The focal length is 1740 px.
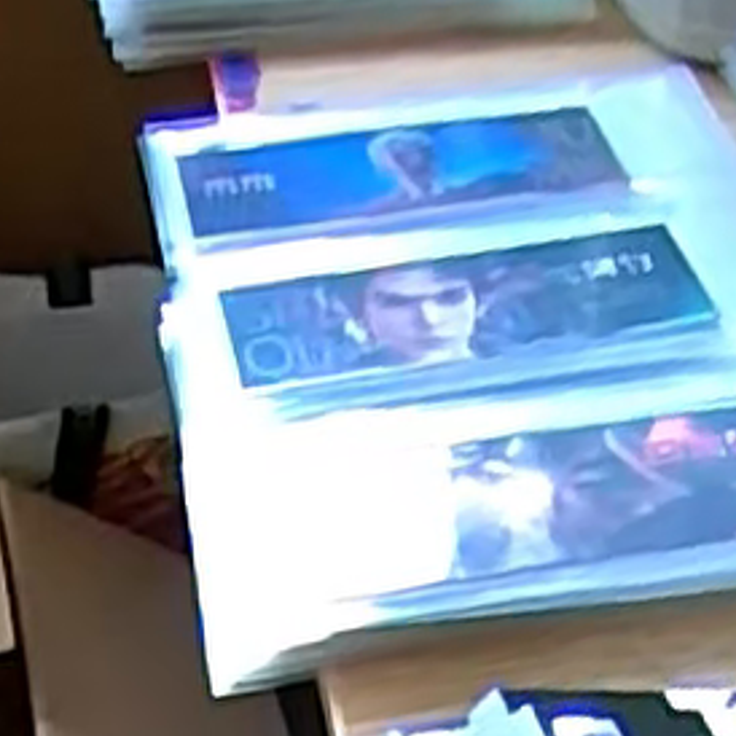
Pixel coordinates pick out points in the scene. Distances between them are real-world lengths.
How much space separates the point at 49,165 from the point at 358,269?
3.004 feet

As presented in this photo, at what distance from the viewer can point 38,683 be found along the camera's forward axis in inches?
41.40

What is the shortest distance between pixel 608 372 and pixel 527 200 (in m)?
0.077

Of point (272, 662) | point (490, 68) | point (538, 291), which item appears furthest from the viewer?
point (490, 68)

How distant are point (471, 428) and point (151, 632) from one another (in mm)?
647

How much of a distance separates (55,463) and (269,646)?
85.1 centimetres

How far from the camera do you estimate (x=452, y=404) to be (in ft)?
1.542

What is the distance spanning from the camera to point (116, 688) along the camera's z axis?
1054mm

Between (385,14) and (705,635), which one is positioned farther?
(385,14)

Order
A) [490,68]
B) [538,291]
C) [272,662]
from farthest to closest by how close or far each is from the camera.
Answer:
[490,68] > [538,291] > [272,662]

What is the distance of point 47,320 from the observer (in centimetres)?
130.7

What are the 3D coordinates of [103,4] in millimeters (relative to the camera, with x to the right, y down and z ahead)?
(-97, -134, 653)

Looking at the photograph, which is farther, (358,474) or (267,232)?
(267,232)

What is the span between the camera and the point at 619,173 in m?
0.541

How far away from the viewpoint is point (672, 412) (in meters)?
0.465

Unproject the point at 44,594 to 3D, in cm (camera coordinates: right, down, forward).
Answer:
(-20.0, 14.1, 110.1)

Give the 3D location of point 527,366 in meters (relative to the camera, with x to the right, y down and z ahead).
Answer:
(0.044, 0.000, 0.476)

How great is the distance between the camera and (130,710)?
1.050 meters

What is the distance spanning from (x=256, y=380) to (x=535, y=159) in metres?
0.121

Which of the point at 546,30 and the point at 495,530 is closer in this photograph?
the point at 495,530

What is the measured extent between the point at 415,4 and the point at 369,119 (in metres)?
0.088

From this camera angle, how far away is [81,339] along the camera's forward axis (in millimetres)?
1284

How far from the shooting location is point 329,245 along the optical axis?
0.524m
